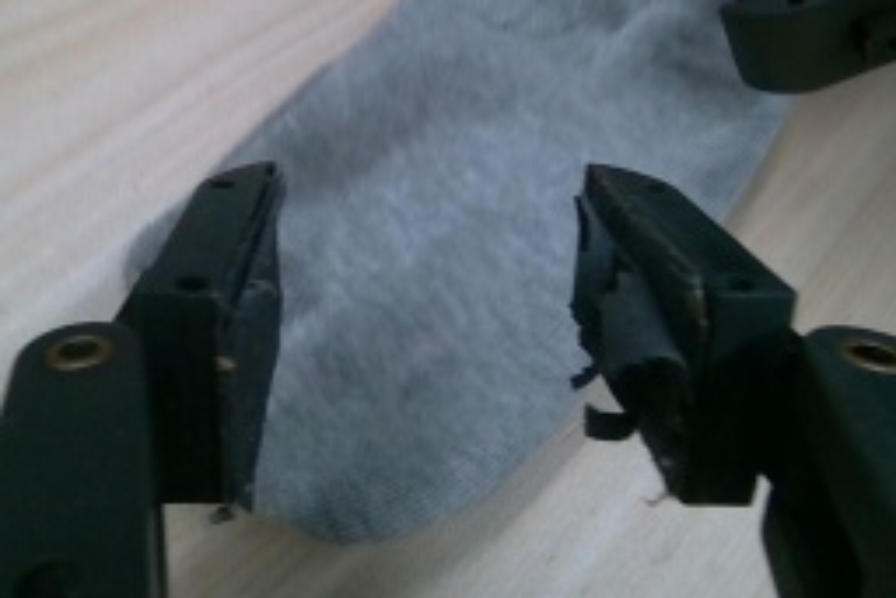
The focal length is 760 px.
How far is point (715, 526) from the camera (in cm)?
13.3
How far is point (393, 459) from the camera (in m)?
0.119
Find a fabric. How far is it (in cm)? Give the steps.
Position in the image: (449, 204)
Endpoints: (330, 64), (580, 347)
Size in the image = √((580 - 330)² + (347 - 64)²) = 378 px
Physical size ≈ 7.4 cm
Depth = focal length · physical size / size in the image = 760 · 7.4 / 378 = 14.9 cm
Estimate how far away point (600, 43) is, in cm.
17.7
